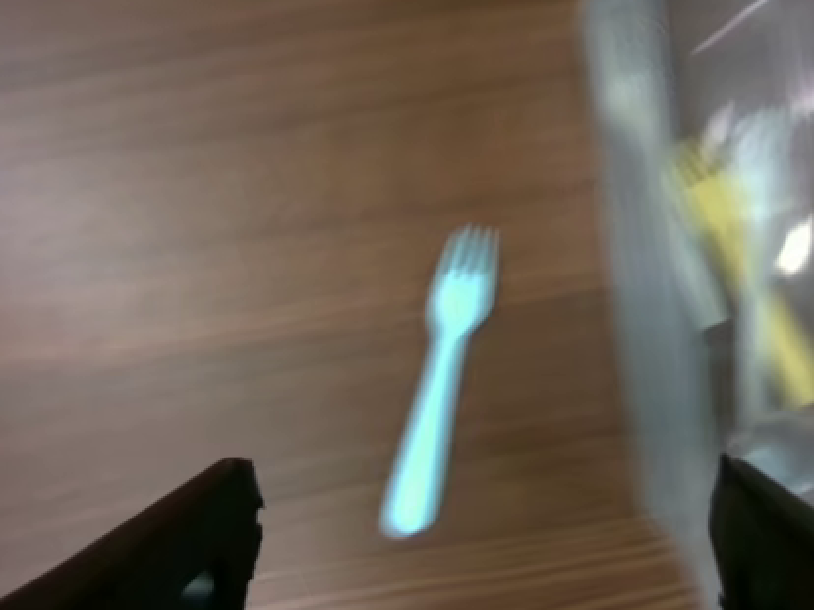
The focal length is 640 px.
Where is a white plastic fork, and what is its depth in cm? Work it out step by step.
Location: (463, 284)
Edges: (398, 537), (479, 228)
Span in pixels = √((479 - 398)² + (537 - 228)²) = 319 px
Real span ≈ 16.3 cm
Depth = focal length · real span / span in pixels = 640 · 16.3 / 319 = 32.7 cm
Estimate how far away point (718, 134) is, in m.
0.35
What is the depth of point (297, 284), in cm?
32.1
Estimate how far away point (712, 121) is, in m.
0.34
